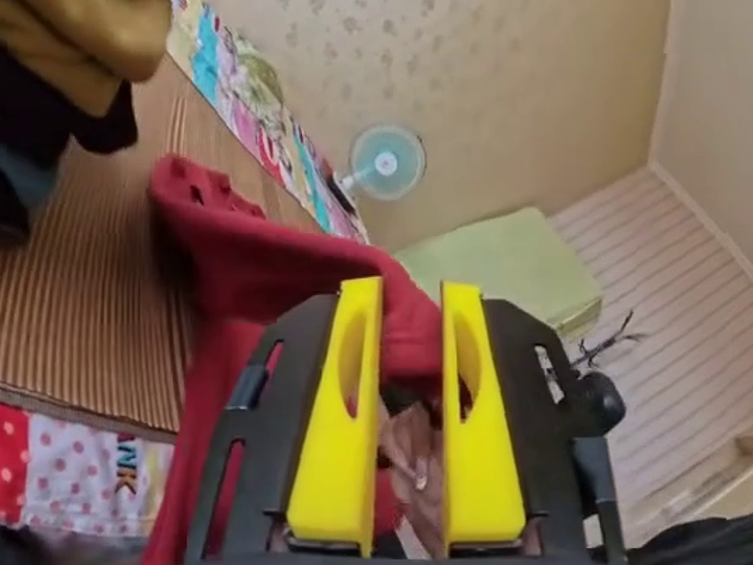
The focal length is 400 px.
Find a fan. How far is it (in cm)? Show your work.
Pixel: (385, 159)
Opposite edges: (370, 198), (402, 129)
Span in pixels = sqrt((402 - 370)**2 + (198 - 129)**2) = 76 px
Actual span ~ 33.9 cm
Depth = focal length * actual span / span in pixels = 400 * 33.9 / 76 = 178.4 cm
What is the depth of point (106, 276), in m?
0.360
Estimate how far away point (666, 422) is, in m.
2.260
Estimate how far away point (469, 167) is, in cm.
223.1
